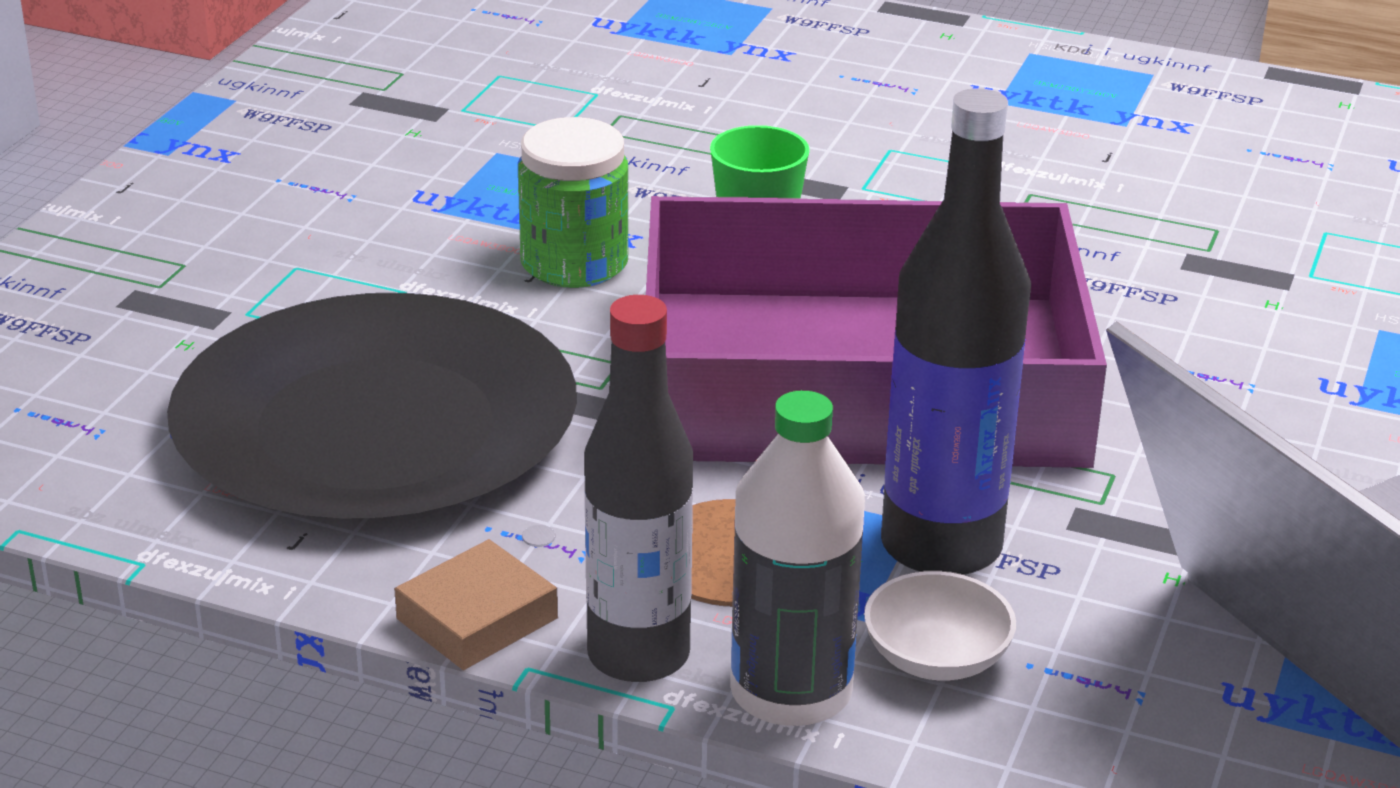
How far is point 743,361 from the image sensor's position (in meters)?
1.491

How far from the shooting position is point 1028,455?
1.529 meters

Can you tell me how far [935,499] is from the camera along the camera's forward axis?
4.617ft

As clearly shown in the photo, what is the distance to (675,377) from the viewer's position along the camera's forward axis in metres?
1.498

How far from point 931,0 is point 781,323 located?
88.72 inches

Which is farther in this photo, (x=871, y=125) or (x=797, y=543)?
(x=871, y=125)

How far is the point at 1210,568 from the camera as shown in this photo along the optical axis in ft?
4.566

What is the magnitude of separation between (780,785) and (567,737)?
5.07 inches

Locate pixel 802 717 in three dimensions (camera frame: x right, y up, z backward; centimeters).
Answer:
(5.7, -18.0, -131.9)

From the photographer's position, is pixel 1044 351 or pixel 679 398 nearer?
pixel 679 398

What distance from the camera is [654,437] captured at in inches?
50.02

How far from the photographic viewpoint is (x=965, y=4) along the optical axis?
12.508ft

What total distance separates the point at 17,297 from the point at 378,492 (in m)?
0.372

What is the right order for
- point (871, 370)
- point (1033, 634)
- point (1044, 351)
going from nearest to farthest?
point (1033, 634) < point (871, 370) < point (1044, 351)

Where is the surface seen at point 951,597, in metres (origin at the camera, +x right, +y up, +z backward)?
(0.148, -0.120, -1.396)

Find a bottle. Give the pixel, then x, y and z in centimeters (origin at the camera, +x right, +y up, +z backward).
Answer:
(957,362), at (14.7, 1.8, -135.2)

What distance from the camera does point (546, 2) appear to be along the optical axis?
212.6 centimetres

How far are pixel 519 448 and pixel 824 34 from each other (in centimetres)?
69.7
